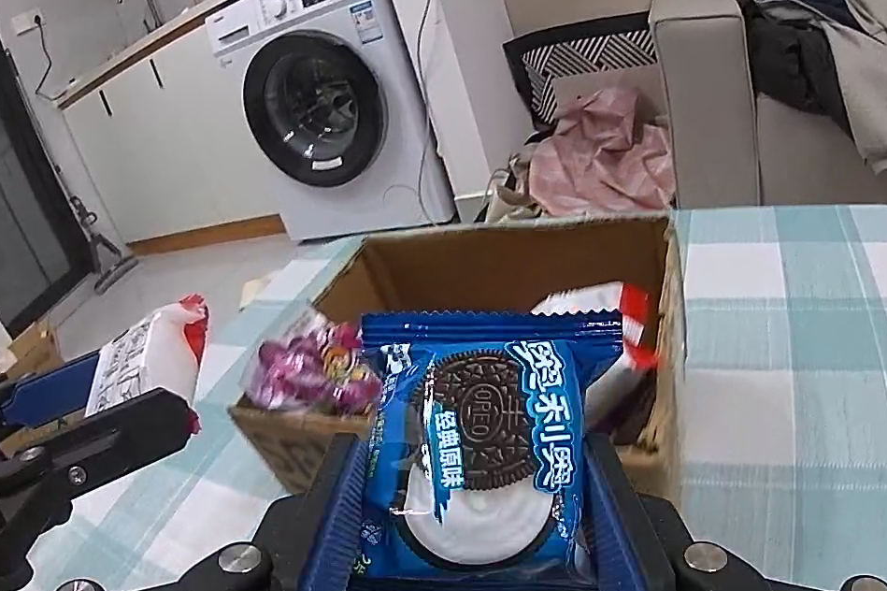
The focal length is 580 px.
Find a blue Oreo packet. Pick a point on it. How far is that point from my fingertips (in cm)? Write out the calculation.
Where the fingertips would meet: pixel (476, 469), depth ~ 12.9 cm
Blue Oreo packet: pixel (477, 462), depth ~ 10.5 cm
Ahead = object depth - fingertip depth = 10.5 - 12.9 = -2.4 cm
Right of the fingertips ~ 0.0 cm
Down from the fingertips ~ -0.8 cm
Distance = sqrt(ahead**2 + right**2 + down**2) = sqrt((-2.4)**2 + 0.0**2 + (-0.8)**2) = 2.5 cm
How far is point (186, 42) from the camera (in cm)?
163.0
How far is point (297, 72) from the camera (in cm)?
154.0
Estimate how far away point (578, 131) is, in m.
1.77
